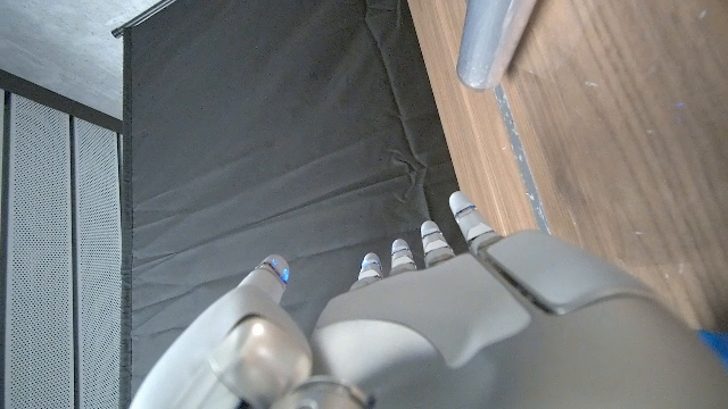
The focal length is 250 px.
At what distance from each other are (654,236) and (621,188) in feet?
0.092

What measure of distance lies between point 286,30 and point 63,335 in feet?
4.575

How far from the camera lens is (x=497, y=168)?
0.307 m

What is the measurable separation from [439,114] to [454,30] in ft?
0.632

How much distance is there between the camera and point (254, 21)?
2.341 feet

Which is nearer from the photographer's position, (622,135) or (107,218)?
(622,135)

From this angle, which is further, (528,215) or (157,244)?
(157,244)

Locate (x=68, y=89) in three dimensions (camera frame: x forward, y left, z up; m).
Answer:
(1.190, 1.361, 0.528)

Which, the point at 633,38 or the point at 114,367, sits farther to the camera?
the point at 114,367

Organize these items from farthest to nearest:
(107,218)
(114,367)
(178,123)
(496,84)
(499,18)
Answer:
(107,218)
(114,367)
(178,123)
(496,84)
(499,18)

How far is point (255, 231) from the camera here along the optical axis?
58.5cm

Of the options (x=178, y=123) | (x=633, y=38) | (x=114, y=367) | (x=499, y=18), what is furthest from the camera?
(x=114, y=367)

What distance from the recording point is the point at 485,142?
0.328m

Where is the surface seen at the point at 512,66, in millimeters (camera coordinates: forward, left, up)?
(228, -139, 120)

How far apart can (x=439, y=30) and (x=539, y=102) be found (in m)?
0.281

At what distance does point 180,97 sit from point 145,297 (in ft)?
1.673

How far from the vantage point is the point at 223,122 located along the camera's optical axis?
2.202 feet

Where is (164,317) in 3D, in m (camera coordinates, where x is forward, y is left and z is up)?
(0.601, 0.461, -0.232)

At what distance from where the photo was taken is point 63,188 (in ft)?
3.736

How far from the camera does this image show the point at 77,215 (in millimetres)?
1161

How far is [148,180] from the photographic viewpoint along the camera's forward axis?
69.8 centimetres

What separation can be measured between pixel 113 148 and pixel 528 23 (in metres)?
1.890

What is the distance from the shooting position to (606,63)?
13.7 cm
